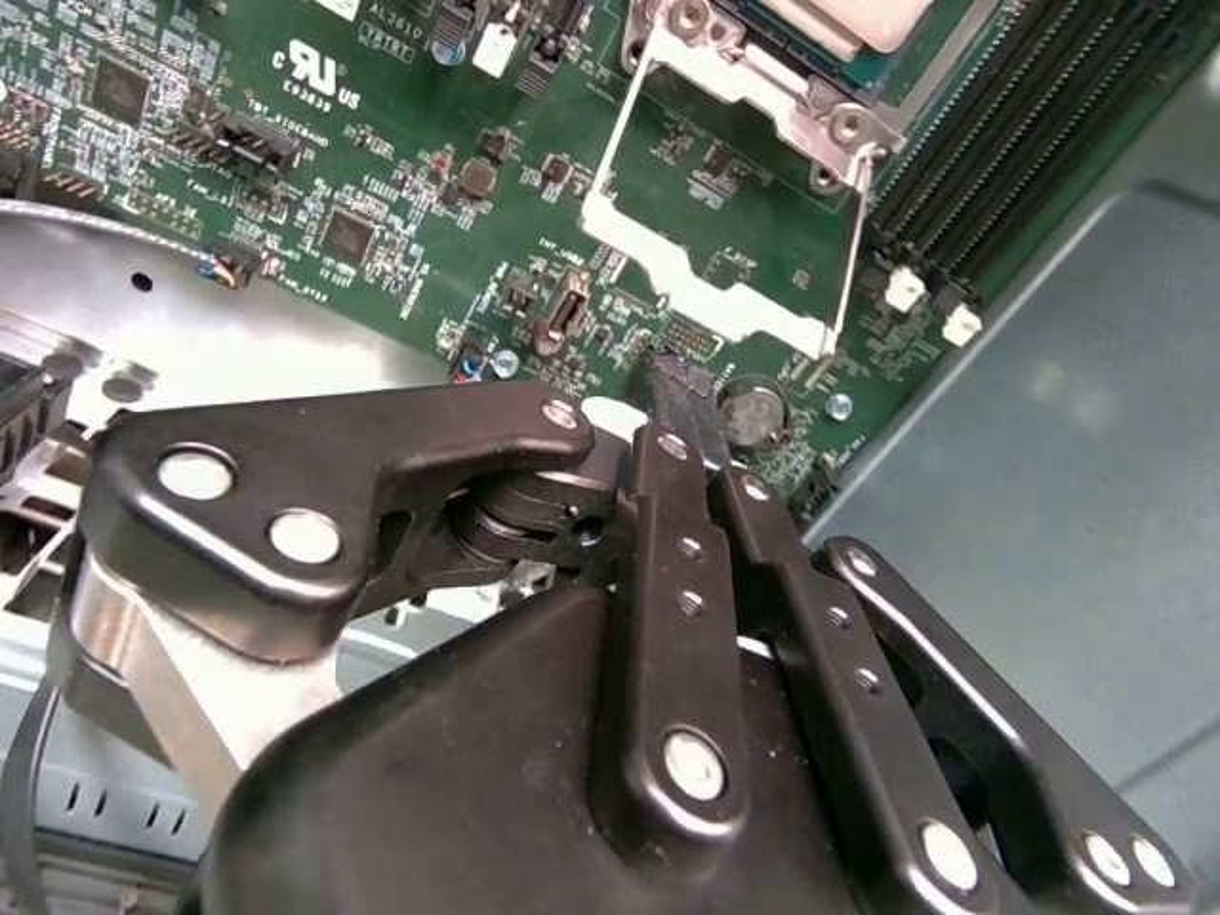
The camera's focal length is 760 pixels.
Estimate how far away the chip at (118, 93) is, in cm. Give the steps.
Actual size ≈ 1.2 cm
Edge pixels: (110, 115), (129, 67)
Size in pixels = √((129 − 110)² + (115 − 67)²) = 52 px
Distance from the camera = focal length × actual size ÷ size in pixels = 760 × 1.2 ÷ 52 = 17.5 cm
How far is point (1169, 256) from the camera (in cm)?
17.0
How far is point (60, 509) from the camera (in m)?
0.188
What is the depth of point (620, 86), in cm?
17.9
